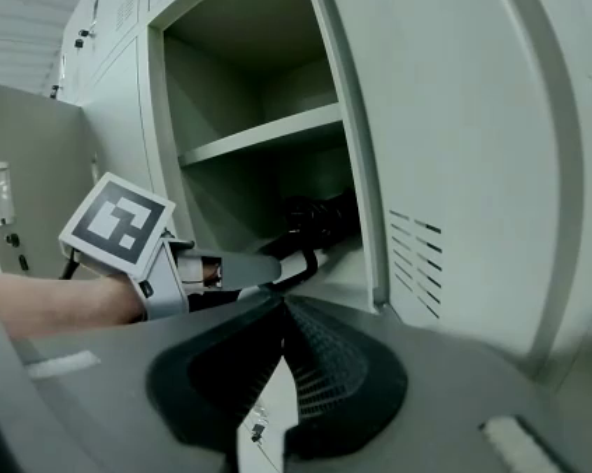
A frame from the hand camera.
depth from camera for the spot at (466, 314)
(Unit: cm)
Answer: Around 8.4cm.
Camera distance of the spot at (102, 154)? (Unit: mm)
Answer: Estimated at 292mm.
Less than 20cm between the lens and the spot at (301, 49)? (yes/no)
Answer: No
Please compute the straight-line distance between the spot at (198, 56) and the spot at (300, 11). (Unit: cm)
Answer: Approximately 21.2cm.
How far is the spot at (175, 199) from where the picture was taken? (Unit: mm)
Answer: About 260mm from the camera.
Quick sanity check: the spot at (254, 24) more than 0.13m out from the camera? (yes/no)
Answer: Yes
